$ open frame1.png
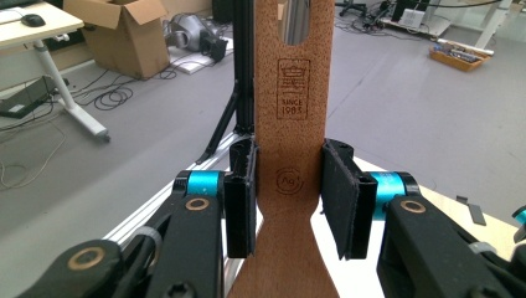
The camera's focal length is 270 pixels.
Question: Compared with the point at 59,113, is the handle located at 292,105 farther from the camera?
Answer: No.

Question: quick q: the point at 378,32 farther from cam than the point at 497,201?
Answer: Yes.

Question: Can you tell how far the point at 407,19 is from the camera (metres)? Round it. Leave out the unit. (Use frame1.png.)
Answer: 2.9

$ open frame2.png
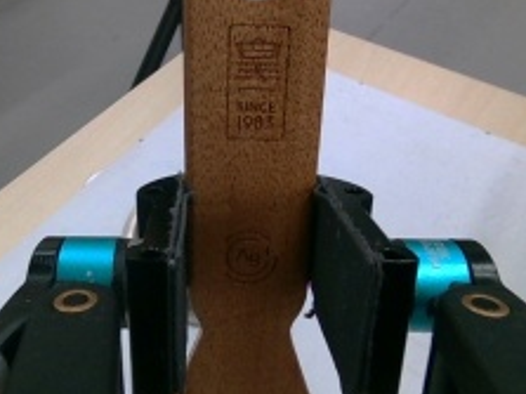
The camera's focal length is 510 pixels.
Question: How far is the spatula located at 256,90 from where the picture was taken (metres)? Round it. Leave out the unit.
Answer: 0.1

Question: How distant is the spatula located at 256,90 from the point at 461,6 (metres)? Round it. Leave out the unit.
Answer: 2.1

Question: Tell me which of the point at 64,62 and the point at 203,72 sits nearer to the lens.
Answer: point at 203,72

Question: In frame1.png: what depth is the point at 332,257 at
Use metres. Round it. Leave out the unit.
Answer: 0.4

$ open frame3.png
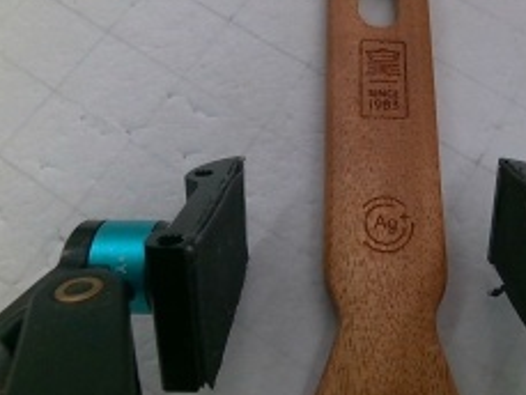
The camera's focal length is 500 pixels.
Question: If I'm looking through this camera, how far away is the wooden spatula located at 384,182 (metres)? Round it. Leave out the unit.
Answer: 0.1

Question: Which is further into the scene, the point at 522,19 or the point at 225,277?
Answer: point at 522,19

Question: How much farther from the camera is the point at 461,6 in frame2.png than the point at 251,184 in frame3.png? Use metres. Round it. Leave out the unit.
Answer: 1.8

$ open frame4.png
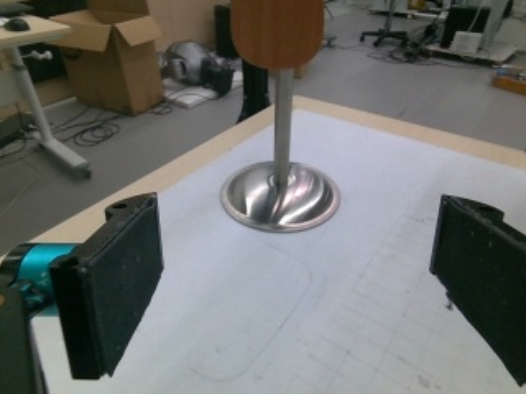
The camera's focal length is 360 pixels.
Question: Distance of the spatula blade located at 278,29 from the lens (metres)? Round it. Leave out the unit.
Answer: 0.3

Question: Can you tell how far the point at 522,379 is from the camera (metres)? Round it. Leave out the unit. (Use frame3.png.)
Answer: 0.1

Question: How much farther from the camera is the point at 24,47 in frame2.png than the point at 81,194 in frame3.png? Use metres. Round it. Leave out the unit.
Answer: 1.5

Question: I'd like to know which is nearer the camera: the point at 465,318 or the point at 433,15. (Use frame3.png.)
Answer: point at 465,318

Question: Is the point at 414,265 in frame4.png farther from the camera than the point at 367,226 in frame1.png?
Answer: Yes.

